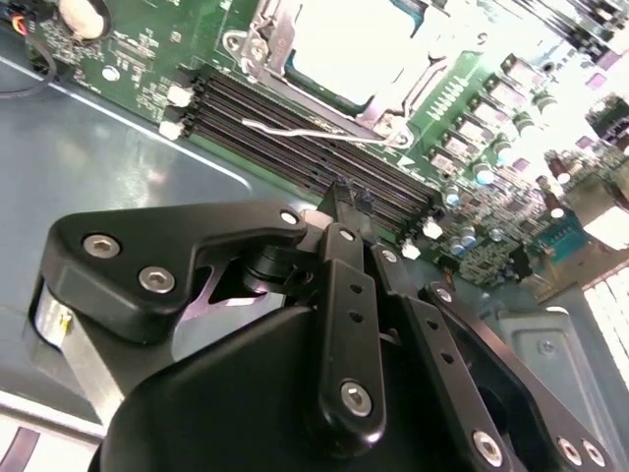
Input: closer to camera: the spot at pixel column 447, row 403 or the spot at pixel column 494, row 393? Reply in plain English.
Output: Of the spot at pixel column 447, row 403 and the spot at pixel column 494, row 393, the shallower in depth is the spot at pixel column 447, row 403.
Input: Find the real distance, not the image one, between the spot at pixel column 380, row 196 and the spot at pixel column 494, row 393. Reply in plain English.
Output: Taking depth into account, the spot at pixel column 380, row 196 and the spot at pixel column 494, row 393 are 5.5 inches apart.
Input: Find the depth of the spot at pixel column 388, row 111. Reply in plain English.
Output: In camera coordinates, the spot at pixel column 388, row 111 has a depth of 7.3 inches.
Input: What's the range from the camera to the spot at pixel column 507, row 171? Reply in plain English.
Output: Relative to the camera, the spot at pixel column 507, row 171 sits at a depth of 7.9 inches.
